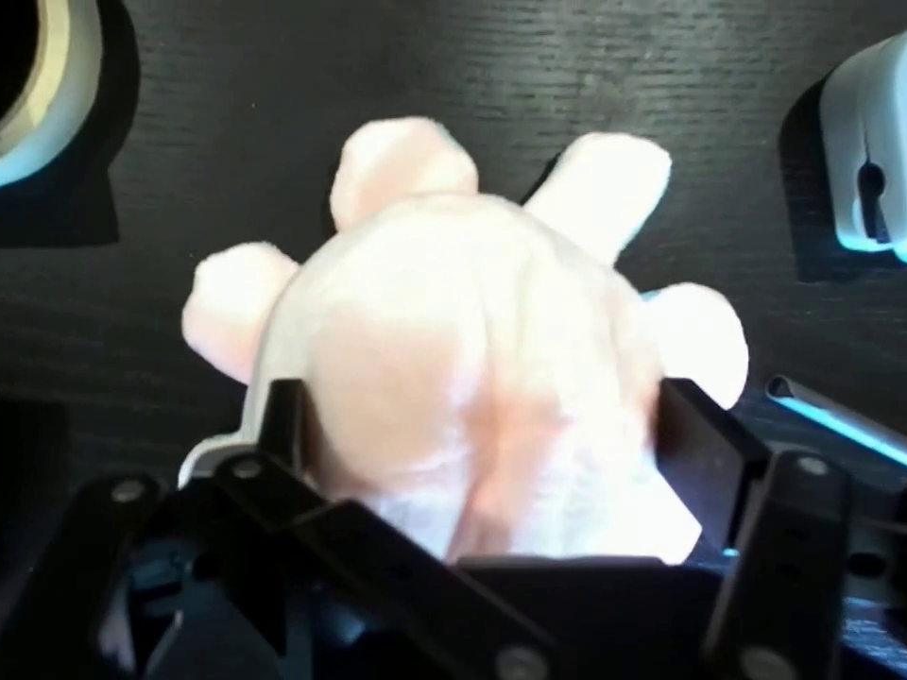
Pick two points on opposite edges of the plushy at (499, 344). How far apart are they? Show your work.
Actual size ~ 17.6 cm
Edges: (183, 320), (747, 364)
Size in the image = sqrt((747 - 183)**2 + (364 - 320)**2) = 566 px
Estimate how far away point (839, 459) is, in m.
0.232
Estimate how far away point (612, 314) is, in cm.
16.0
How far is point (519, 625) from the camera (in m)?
0.074
